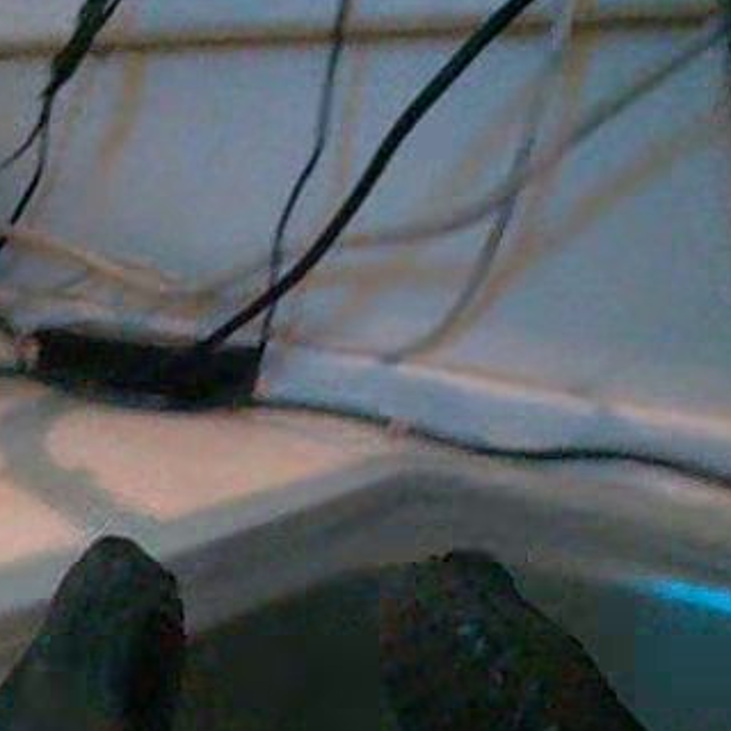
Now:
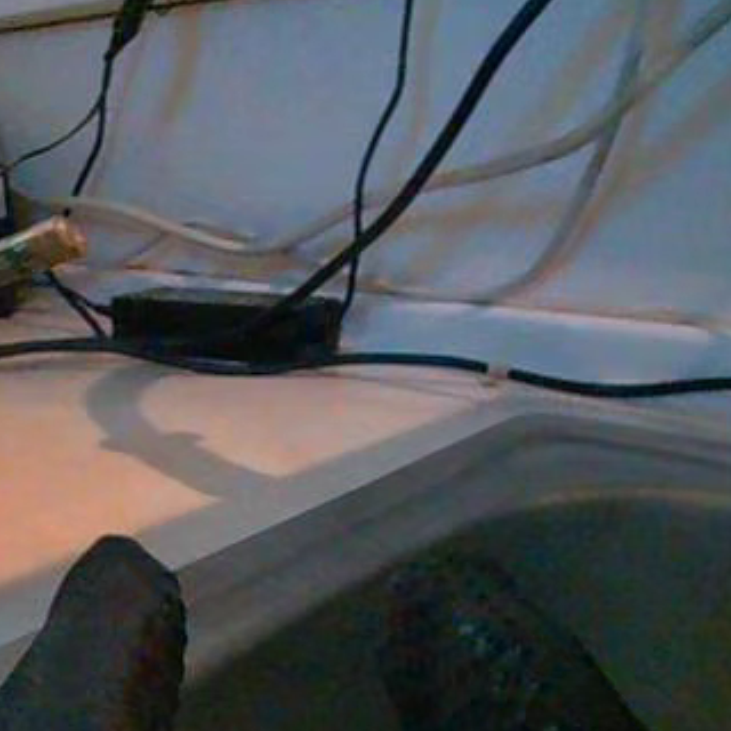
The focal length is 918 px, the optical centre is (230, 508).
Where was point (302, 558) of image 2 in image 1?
hidden
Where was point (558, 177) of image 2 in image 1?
[461, 244]
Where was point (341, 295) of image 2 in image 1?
[255, 342]
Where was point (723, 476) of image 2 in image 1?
[587, 541]
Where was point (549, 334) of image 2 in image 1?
[448, 394]
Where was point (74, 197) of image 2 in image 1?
[10, 226]
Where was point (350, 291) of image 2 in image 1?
[264, 338]
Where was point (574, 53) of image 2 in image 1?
[479, 133]
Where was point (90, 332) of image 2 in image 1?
[11, 359]
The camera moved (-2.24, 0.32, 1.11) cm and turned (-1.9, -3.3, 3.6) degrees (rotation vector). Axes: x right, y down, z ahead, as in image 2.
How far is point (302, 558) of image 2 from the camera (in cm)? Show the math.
Match in image 1: hidden, so can't triangulate
Depth by eye ≈ 27.5 cm
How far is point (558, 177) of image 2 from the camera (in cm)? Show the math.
Match in image 1: (461, 244)
Lens distortion: small
With the camera's turn undone = (461, 244) rotated by (1.9, 3.3, -3.6) degrees = (502, 190)
Parallax in x = 502 - 558 = -56 px
Pixels from centre = 502 - 230 = 272 px
Depth = (focal length × move right - pixels from centre × move ahead) / parallax = (918 × (-2.24) - 272 × 1.11) / (-56) = (-2056.32 - 301.92) / (-56) = -2358.24 / (-56) = 42.1 cm
